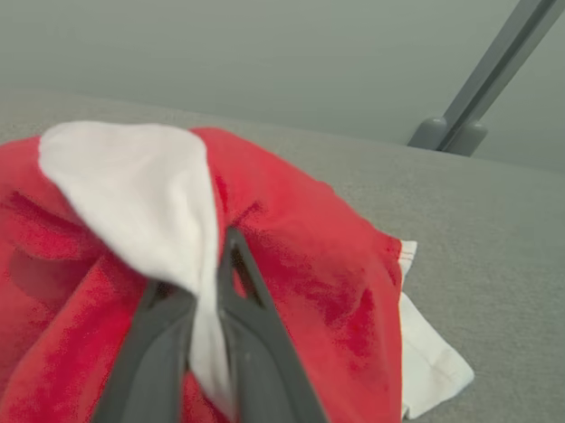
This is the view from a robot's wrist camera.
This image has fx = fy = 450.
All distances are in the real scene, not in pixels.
> Pixel [359, 37] and pixel [248, 10]: distance?
154 mm
> Which one is more distant from the lens: pixel [145, 96] or pixel [414, 334]?
pixel [145, 96]
> What's the z-distance of pixel [137, 50] from the camera?
589 mm
> Depth estimate for pixel [248, 10], please.
560 mm
